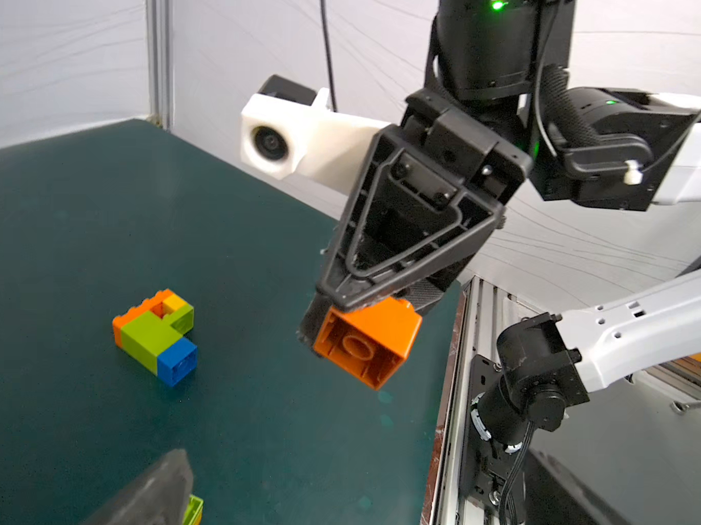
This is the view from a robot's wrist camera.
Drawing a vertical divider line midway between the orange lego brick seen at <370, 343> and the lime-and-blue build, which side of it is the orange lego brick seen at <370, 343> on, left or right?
right
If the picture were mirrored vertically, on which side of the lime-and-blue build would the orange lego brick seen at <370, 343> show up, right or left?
right
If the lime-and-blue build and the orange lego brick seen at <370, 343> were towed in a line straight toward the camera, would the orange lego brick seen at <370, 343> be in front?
yes
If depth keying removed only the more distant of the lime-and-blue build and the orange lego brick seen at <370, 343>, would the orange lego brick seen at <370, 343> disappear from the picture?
no
